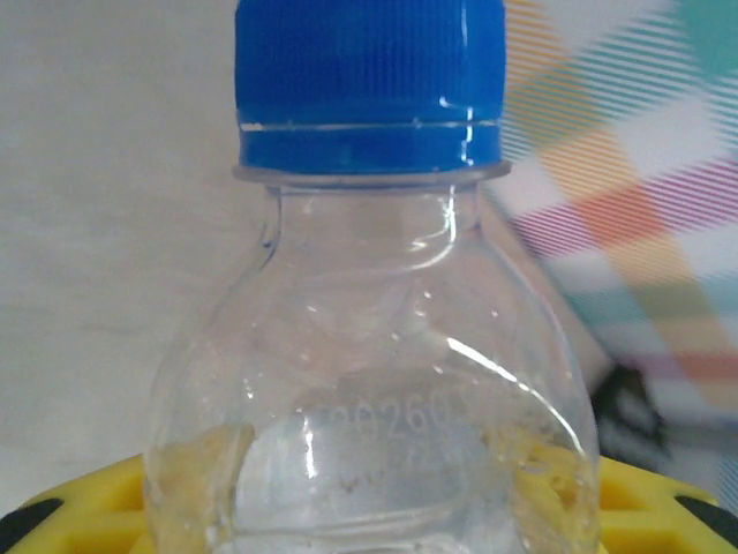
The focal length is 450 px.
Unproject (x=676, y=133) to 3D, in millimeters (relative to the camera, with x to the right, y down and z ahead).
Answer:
(323, -149, 461)

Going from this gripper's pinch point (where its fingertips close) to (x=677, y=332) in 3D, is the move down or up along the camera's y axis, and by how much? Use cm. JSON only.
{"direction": "down", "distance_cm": 4.8}

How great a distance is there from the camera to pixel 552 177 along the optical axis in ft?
1.869

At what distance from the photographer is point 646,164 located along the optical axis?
1.650 ft

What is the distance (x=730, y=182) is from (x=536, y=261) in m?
0.250

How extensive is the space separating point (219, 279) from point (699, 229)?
1.795 ft

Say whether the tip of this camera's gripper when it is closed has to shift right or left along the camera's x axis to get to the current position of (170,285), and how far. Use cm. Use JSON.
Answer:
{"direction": "left", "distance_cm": 15.0}

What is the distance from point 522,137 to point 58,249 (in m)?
0.492

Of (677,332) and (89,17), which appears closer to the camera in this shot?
(89,17)

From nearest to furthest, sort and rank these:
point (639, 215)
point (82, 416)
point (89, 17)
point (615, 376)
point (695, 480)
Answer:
point (82, 416), point (89, 17), point (639, 215), point (615, 376), point (695, 480)

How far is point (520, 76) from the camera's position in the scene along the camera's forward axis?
49.0cm

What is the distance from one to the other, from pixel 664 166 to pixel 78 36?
570 millimetres

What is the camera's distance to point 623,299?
680 mm

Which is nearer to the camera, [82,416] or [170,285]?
[82,416]

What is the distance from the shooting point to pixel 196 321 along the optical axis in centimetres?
35.7

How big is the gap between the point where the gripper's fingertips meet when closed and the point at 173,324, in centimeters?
29.4

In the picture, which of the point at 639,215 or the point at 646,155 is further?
the point at 639,215

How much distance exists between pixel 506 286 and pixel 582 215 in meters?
0.136

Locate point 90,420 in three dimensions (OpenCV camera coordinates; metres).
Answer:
(-0.186, 0.097, 0.307)

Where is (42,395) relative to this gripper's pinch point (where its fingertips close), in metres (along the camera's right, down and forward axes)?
(-0.210, 0.041, 0.199)

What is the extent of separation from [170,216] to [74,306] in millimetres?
95

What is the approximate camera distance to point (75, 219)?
31.6cm

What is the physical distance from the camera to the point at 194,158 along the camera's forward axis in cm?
37.3

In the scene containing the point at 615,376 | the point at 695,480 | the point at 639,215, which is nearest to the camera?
the point at 639,215

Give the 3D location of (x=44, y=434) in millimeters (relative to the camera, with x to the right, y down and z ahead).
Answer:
(-206, 101, 290)

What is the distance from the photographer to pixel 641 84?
1.448ft

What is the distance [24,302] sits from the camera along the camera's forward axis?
29.3 cm
